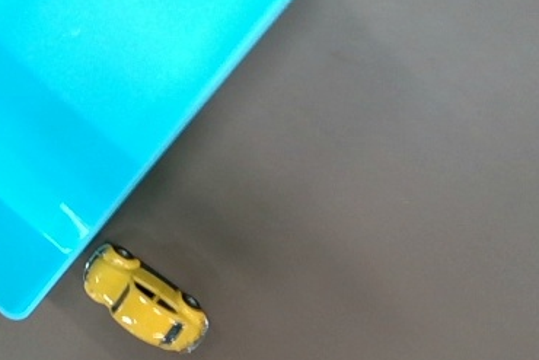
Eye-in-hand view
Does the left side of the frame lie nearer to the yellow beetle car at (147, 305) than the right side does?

Yes

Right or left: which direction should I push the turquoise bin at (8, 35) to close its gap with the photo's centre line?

Right

